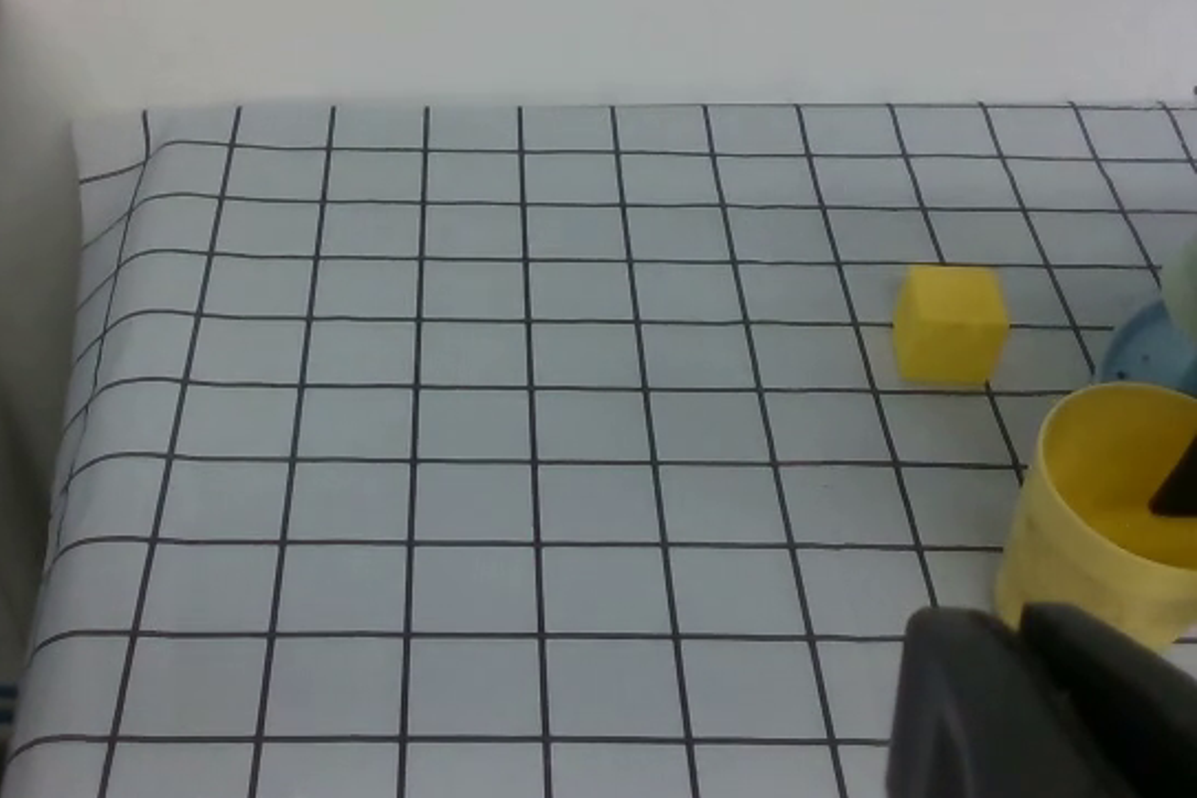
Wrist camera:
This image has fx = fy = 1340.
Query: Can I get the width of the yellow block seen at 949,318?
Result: It measures about 4.9 centimetres.
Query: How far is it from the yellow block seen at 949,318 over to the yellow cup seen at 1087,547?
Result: Around 14.2 centimetres, point to point.
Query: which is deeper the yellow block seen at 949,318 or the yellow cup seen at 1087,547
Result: The yellow block is further.
